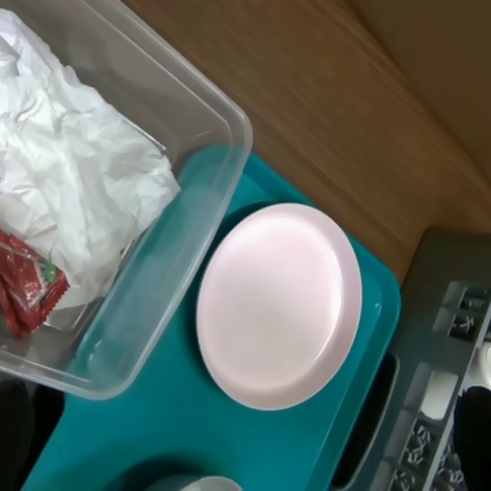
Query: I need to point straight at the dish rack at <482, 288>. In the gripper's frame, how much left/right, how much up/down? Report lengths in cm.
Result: To line the gripper up with the dish rack at <482, 288> in its own frame, it should move 24.2 cm to the right and 16.5 cm down.
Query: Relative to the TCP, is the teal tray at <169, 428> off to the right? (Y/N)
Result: N.
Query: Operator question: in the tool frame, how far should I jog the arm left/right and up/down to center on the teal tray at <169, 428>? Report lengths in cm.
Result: Go 6.4 cm to the left and 22.8 cm down.
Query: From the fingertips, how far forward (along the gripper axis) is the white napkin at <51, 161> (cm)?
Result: Something like 19.9 cm.
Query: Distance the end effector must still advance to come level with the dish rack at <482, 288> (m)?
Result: 0.318 m along the approach axis.
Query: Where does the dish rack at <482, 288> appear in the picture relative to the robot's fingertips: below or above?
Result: In the picture, the dish rack at <482, 288> is above the robot's fingertips.
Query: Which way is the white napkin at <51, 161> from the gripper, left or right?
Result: left
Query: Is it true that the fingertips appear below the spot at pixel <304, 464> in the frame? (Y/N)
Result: N.
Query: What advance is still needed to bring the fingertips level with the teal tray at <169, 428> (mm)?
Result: Approx. 194 mm.
